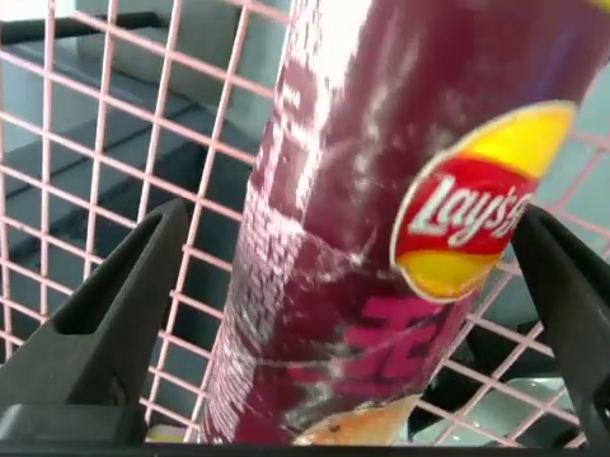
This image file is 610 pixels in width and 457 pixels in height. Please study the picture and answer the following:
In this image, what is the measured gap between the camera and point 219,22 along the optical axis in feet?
2.22

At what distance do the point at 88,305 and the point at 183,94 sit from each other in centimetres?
76.9

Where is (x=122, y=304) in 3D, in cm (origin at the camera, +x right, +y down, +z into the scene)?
(-3.6, 1.5, 8.1)

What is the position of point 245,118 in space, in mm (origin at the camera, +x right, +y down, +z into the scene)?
(-109, -200, 765)

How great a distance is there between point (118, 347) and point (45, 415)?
0.77 inches

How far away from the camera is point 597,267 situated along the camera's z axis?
90 mm

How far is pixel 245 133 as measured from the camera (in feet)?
2.55

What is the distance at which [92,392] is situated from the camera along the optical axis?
0.231 feet

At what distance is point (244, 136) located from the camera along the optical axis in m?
0.77

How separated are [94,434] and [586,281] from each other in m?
0.10

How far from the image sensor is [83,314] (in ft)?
0.27

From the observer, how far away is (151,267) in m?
0.10

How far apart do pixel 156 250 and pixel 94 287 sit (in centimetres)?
1.6

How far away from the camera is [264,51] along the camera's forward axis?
0.71m

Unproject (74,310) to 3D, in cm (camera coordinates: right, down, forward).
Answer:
(-4.5, 1.6, 8.2)

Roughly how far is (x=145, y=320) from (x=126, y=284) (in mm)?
11

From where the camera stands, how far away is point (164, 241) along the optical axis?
0.10 m
